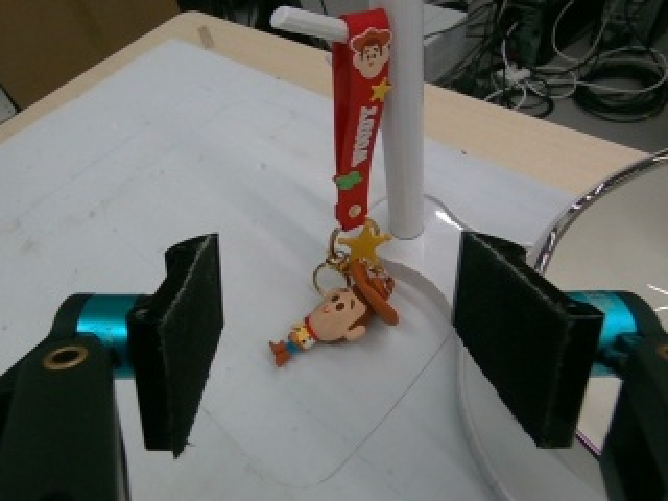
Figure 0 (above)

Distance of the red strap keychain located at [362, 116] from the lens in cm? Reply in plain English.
In camera coordinates, the red strap keychain located at [362, 116] has a depth of 18.5 centimetres.
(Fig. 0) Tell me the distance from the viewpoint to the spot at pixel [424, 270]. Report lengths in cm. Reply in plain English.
The distance from the camera to the spot at pixel [424, 270] comes out to 25.6 centimetres.
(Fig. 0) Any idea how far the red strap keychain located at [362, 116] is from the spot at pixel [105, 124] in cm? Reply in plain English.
The real-world distance between the red strap keychain located at [362, 116] and the spot at pixel [105, 124] is approximately 34.3 centimetres.
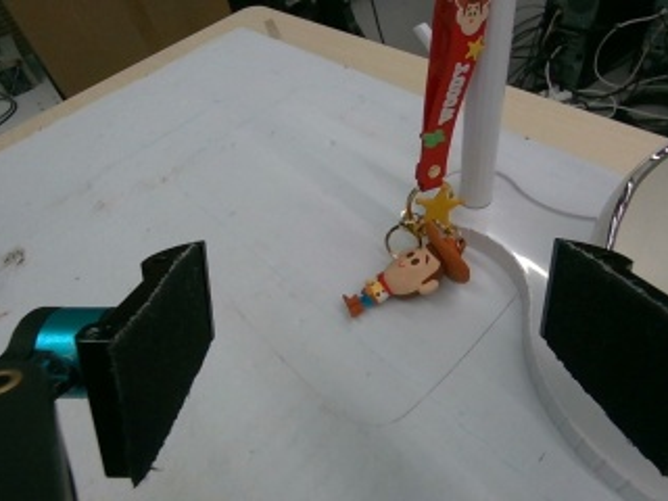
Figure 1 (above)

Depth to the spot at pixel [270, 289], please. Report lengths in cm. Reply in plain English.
The distance from the camera to the spot at pixel [270, 289] comes out to 28.2 centimetres.
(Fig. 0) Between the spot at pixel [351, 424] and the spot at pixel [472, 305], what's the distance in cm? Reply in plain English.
The distance separating the spot at pixel [351, 424] and the spot at pixel [472, 305] is roughly 14.5 centimetres.
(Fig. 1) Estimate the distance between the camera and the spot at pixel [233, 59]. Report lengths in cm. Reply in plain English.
The distance from the camera to the spot at pixel [233, 59] is 49.6 centimetres.
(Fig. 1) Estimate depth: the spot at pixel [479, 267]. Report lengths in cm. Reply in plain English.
The spot at pixel [479, 267] appears at a camera distance of 26.9 centimetres.
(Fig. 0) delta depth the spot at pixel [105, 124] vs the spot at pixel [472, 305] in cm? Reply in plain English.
How much farther the spot at pixel [105, 124] is than the spot at pixel [472, 305] from the camera: 32.4 centimetres.
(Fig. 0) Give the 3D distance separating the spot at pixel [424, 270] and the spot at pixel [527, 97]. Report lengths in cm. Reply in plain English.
The distance of the spot at pixel [424, 270] from the spot at pixel [527, 97] is about 124.2 centimetres.
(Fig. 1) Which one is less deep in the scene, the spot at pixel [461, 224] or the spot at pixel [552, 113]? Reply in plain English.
Comparing how far the spot at pixel [461, 224] and the spot at pixel [552, 113] are from the camera, the nearer is the spot at pixel [461, 224].
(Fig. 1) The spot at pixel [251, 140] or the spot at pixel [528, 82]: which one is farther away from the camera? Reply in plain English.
When the spot at pixel [251, 140] and the spot at pixel [528, 82] are compared by camera distance, the farther is the spot at pixel [528, 82].
